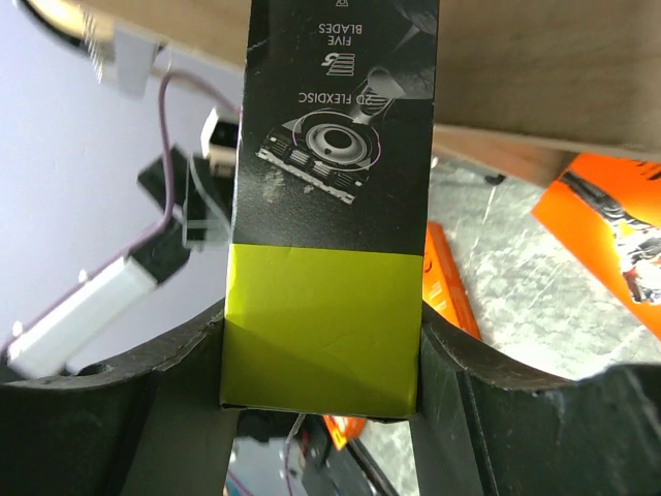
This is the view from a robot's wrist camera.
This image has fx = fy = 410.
estimated depth of point 104,95 - 28.0 inches
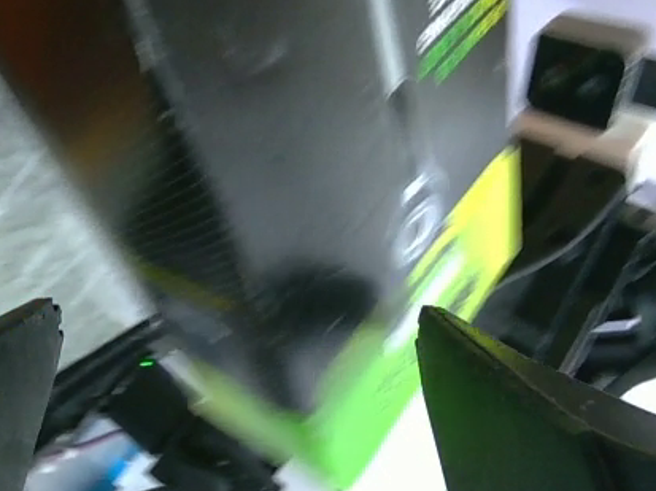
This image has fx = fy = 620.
estimated depth of point 142,369 - 19.0 inches
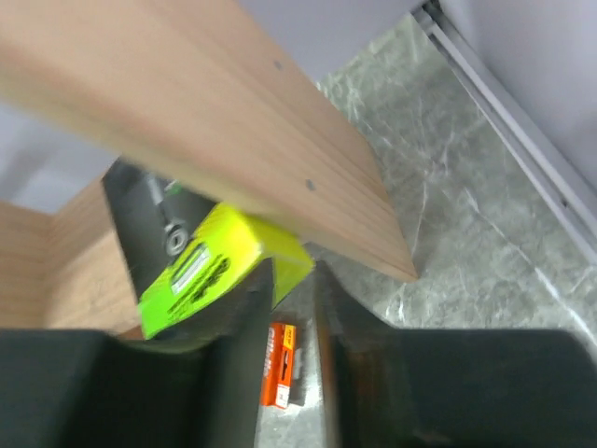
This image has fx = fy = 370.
estimated depth of point 579,19 - 9.8 inches
